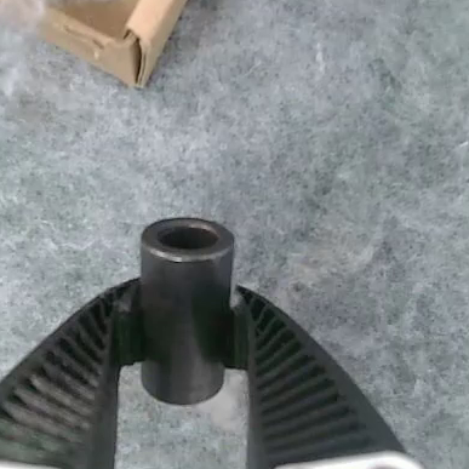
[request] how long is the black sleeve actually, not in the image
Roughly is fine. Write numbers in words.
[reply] forty-one millimetres
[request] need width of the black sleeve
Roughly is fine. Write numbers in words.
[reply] twenty millimetres
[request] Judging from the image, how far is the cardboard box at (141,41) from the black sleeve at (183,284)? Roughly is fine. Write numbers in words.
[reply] fifty-one millimetres
